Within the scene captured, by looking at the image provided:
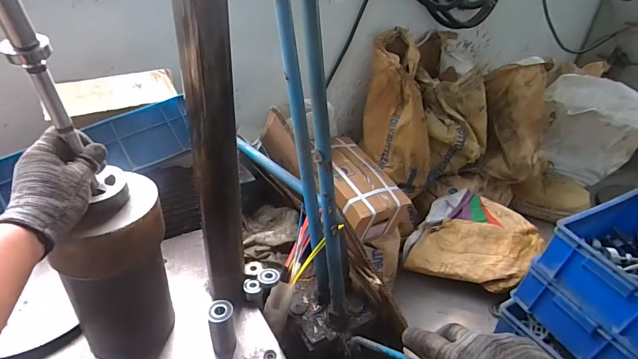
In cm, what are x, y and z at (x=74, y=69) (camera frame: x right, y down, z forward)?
(-59.5, -26.7, 92.2)

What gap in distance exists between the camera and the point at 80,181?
0.42 meters

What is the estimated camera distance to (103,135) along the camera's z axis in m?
0.76

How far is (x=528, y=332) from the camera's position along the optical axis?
3.515 feet

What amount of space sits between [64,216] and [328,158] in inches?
14.14

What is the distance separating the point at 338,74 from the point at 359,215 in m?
0.58

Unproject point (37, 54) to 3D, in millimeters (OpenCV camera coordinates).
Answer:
(-272, -120, 365)

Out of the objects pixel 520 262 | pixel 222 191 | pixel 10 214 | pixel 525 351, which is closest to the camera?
pixel 525 351

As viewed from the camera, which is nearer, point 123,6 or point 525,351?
point 525,351

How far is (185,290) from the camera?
2.336 ft

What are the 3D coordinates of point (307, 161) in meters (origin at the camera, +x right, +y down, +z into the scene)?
(-0.021, -0.031, 0.673)

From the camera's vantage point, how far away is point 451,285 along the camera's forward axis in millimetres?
1332

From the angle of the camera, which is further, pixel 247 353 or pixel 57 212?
pixel 247 353

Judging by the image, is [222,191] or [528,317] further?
[528,317]

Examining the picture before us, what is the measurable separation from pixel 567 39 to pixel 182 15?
2616 millimetres

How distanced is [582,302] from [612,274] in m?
0.12

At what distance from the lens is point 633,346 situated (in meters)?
0.85

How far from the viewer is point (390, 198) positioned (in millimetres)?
1196

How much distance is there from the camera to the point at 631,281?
0.82 meters

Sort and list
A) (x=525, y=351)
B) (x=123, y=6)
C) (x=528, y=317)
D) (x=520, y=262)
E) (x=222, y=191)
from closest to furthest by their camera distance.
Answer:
(x=525, y=351), (x=222, y=191), (x=123, y=6), (x=528, y=317), (x=520, y=262)

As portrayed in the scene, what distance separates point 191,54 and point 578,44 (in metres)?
2.56

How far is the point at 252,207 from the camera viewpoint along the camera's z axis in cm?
115.5

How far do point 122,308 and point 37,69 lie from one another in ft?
1.15
